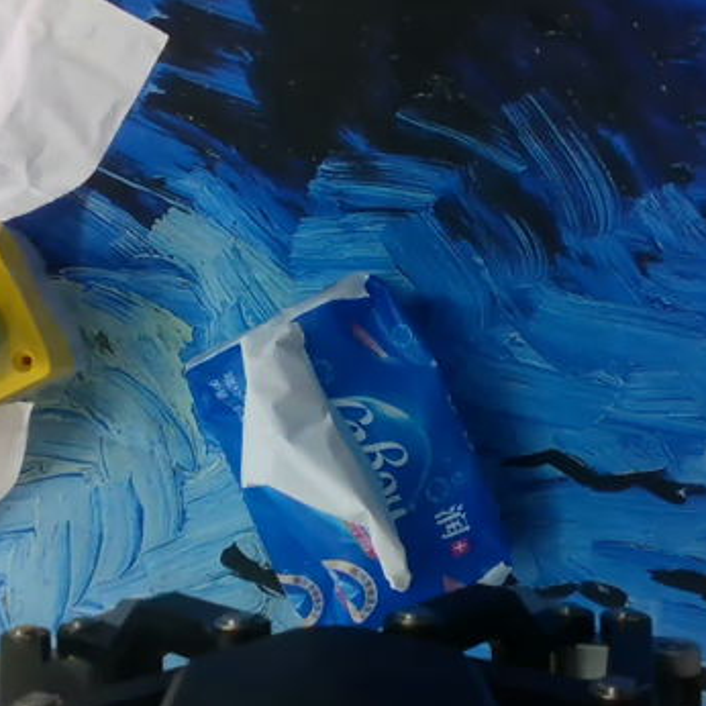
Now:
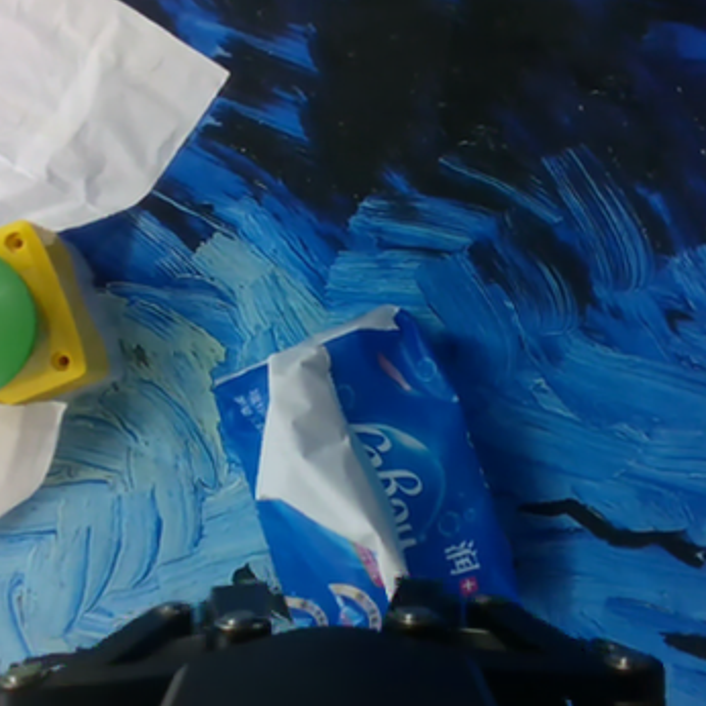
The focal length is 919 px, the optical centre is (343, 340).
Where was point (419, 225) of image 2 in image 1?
[381, 185]
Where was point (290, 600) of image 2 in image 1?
[283, 577]
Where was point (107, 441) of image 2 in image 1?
[77, 433]
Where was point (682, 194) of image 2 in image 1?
[645, 133]
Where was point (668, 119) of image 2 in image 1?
[626, 56]
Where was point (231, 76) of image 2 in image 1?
[170, 39]
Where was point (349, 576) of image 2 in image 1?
[342, 551]
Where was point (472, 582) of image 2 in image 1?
[463, 543]
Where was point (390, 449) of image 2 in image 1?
[373, 422]
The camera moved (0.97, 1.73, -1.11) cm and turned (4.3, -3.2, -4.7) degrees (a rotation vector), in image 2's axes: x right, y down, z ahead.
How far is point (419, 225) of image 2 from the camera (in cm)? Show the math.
In image 1: (381, 185)
Lens distortion: small
With the camera's turn undone = (381, 185) rotated by (-4.3, 3.2, 4.7) degrees = (442, 260)
Shift in y = 260 - 225 = 35 px
Pixels from centre = 260 - 340 = -80 px
Depth = (focal length * move down - pixels from centre * move ahead) / shift = (919 * 1.73 - (-80) * (-1.11)) / 35 = (1589.87 - 88.8) / 35 = 1501.07 / 35 = 42.9 cm
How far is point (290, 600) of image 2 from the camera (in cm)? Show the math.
In image 1: (283, 577)
Lens distortion: small
With the camera's turn undone = (283, 577) rotated by (-4.3, 3.2, 4.7) degrees = (311, 648)
Shift in y = 648 - 600 = 48 px
Pixels from centre = 648 - 340 = 308 px
Depth = (focal length * move down - pixels from centre * move ahead) / shift = (919 * 1.73 - 308 * (-1.11)) / 48 = (1589.87 - (-341.88)) / 48 = 1931.75 / 48 = 40.2 cm
